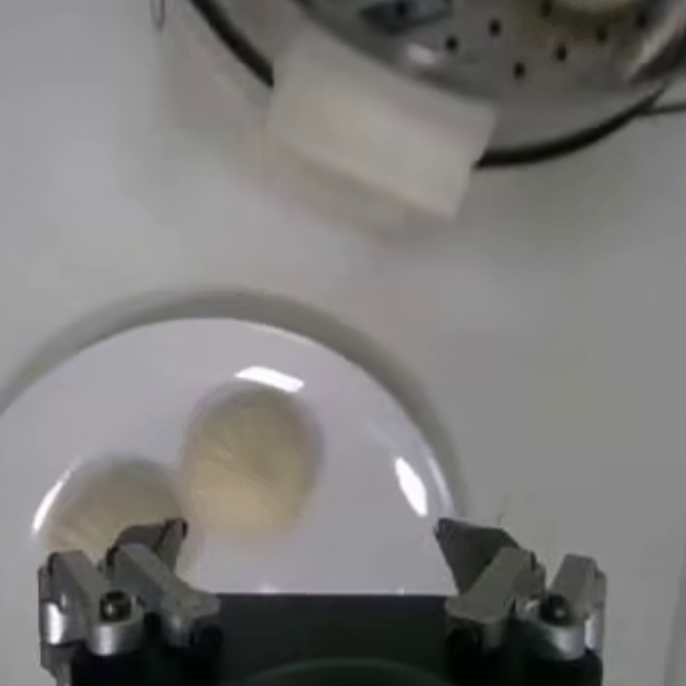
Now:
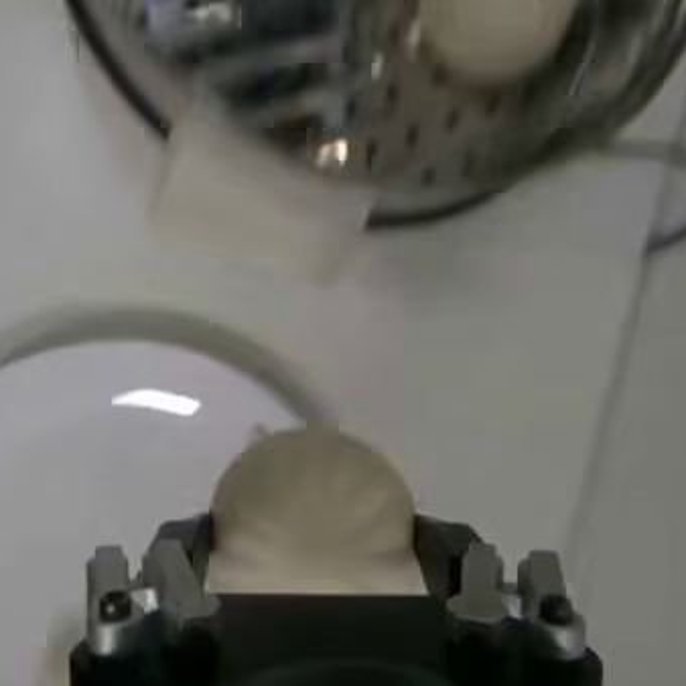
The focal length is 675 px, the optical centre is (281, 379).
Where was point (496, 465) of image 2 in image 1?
[607, 455]
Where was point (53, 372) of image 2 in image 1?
[135, 359]
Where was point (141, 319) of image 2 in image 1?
[222, 305]
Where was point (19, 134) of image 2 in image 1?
[96, 122]
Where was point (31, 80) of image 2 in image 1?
[107, 67]
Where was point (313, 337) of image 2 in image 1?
[402, 320]
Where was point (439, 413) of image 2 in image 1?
[541, 398]
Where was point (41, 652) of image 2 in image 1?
hidden
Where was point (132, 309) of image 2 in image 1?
[213, 295]
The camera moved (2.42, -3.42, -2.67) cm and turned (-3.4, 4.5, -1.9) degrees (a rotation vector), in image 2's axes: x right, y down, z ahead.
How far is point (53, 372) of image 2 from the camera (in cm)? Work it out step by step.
Same point in image 1: (135, 359)
Lens distortion: small
Without the rotation = (135, 359) rotated by (3.4, -4.5, 1.9) degrees = (79, 312)
Shift in y = 312 - 372 = -60 px
Pixels from centre = 312 - 379 = -67 px
Depth = (focal length * move down - pixels from centre * move ahead) / shift = (675 * (-3.42) - (-67) * (-2.67)) / (-60) = (-2308.5 - 178.89) / (-60) = -2487.39 / (-60) = 41.5 cm
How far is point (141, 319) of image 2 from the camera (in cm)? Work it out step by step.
Same point in image 1: (222, 305)
Lens distortion: small
Without the rotation = (222, 305) rotated by (3.4, -4.5, 1.9) degrees = (171, 260)
Shift in y = 260 - 319 = -59 px
Pixels from centre = 260 - 379 = -119 px
Depth = (focal length * move down - pixels from centre * move ahead) / shift = (675 * (-3.42) - (-119) * (-2.67)) / (-59) = (-2308.5 - 317.73) / (-59) = -2626.23 / (-59) = 44.5 cm
